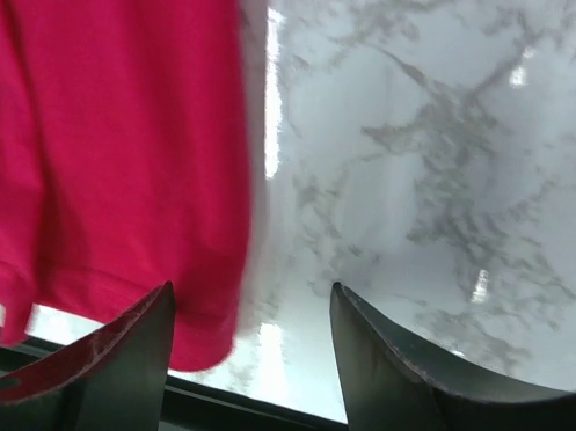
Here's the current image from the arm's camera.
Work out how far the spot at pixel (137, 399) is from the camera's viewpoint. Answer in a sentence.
The camera is 3.9 inches from the spot at pixel (137, 399).
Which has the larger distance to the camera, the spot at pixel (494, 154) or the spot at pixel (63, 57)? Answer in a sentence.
The spot at pixel (63, 57) is the farther one.
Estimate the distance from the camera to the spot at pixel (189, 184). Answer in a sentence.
It's roughly 5.7 inches from the lens.
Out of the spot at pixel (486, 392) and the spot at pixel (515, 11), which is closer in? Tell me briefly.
Should be the spot at pixel (486, 392).
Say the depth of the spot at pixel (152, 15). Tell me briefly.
Roughly 5.2 inches from the viewpoint.
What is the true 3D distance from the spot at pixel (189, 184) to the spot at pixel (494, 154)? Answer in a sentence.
The distance is about 3.5 inches.
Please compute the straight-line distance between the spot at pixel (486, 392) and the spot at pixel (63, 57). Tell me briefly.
Just about 6.0 inches.
